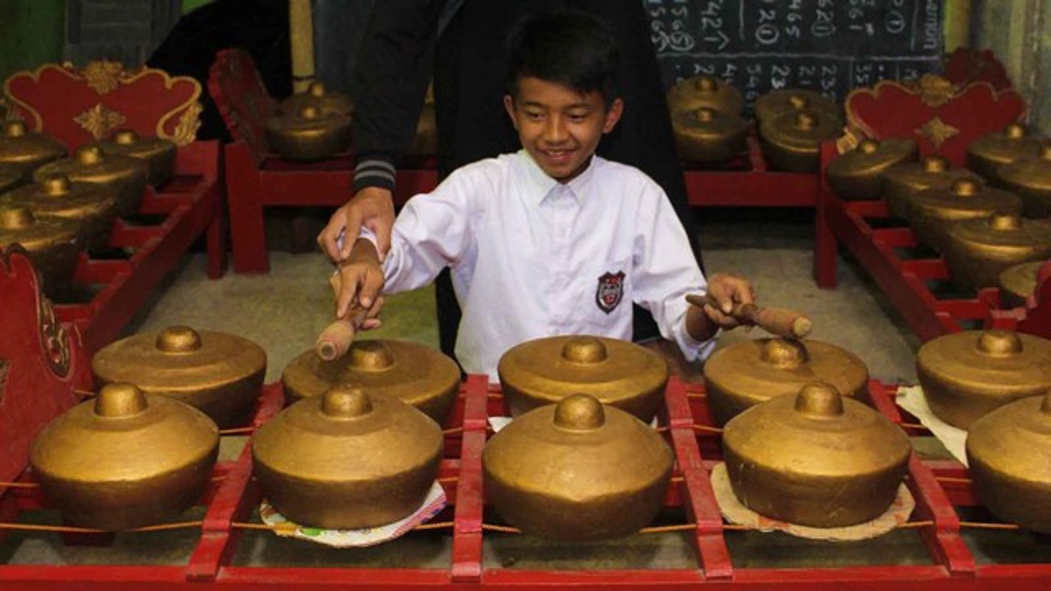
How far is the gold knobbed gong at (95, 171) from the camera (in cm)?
412.5
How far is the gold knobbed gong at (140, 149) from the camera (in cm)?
459.4
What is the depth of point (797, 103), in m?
5.195
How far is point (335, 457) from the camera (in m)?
2.039
